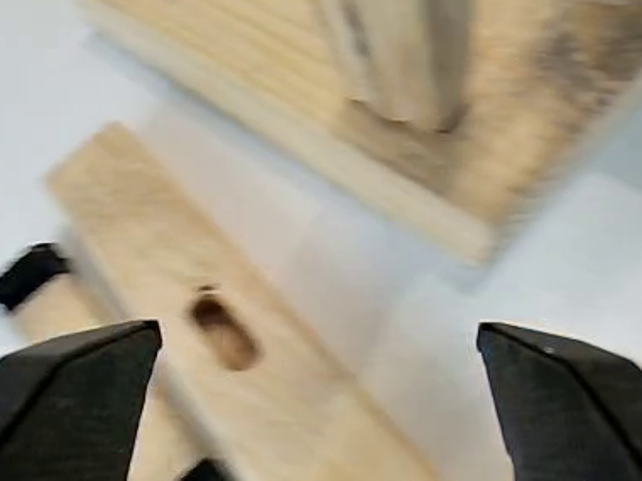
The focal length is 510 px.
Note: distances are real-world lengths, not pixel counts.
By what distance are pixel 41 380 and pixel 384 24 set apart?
0.111 metres

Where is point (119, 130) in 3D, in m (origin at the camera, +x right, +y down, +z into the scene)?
(-0.078, -0.041, 0.201)

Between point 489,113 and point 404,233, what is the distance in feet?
0.144

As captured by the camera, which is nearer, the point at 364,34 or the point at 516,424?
the point at 516,424

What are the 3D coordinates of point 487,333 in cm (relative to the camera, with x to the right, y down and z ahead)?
(3.1, 1.7, 9.4)

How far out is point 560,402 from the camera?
0.226 feet

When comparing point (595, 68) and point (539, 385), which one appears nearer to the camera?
point (539, 385)

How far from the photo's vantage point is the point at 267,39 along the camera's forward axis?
7.98 inches

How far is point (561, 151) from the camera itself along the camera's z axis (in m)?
0.148

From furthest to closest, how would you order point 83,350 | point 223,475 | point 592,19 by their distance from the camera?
point 592,19
point 223,475
point 83,350

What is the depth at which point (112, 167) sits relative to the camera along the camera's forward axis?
19.2cm

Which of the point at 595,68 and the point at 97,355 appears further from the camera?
the point at 595,68

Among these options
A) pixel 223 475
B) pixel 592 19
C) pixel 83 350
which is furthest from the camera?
pixel 592 19

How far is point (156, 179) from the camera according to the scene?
0.184 meters

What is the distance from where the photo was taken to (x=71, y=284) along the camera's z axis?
17.3cm

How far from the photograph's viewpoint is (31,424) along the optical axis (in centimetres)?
5.8

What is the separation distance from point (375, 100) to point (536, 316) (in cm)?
8.1

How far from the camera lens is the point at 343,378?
0.429 ft

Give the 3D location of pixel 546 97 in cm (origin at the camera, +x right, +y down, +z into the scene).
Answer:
(6.6, -4.2, 15.8)

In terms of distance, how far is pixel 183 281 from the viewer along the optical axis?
159mm

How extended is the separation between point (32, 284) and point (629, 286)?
0.189 metres

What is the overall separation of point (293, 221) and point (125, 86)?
122 millimetres

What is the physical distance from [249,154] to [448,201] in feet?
0.301
